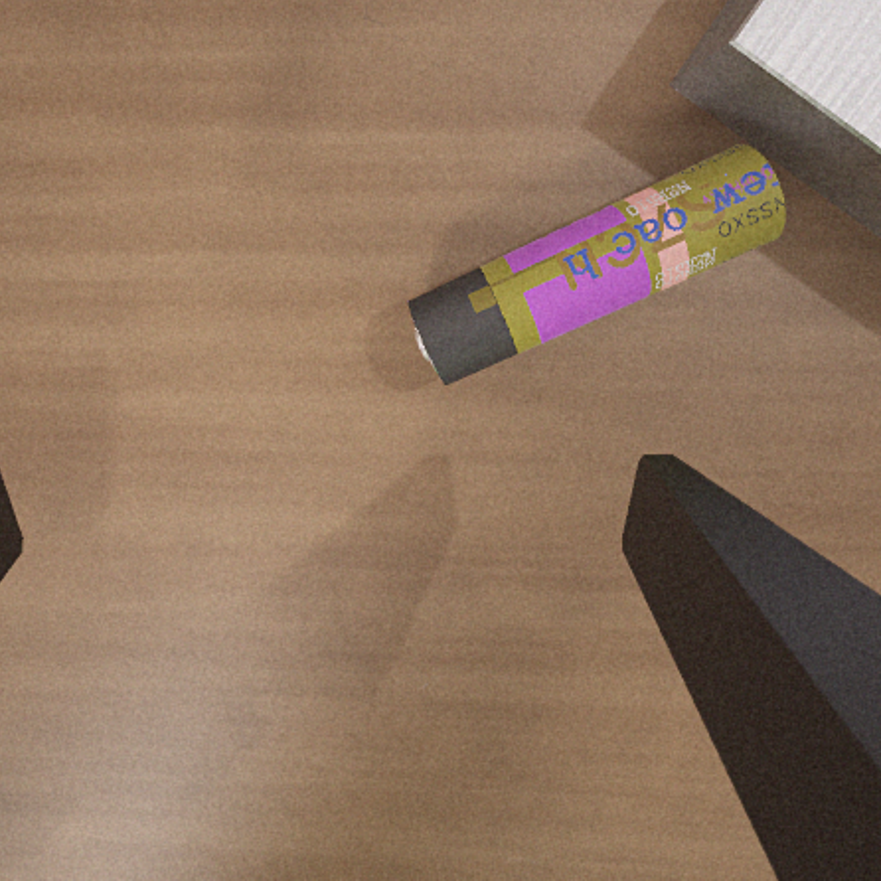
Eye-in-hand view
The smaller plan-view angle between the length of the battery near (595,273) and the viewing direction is 67 degrees.
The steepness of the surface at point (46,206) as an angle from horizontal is 0 degrees.
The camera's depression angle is 73 degrees.
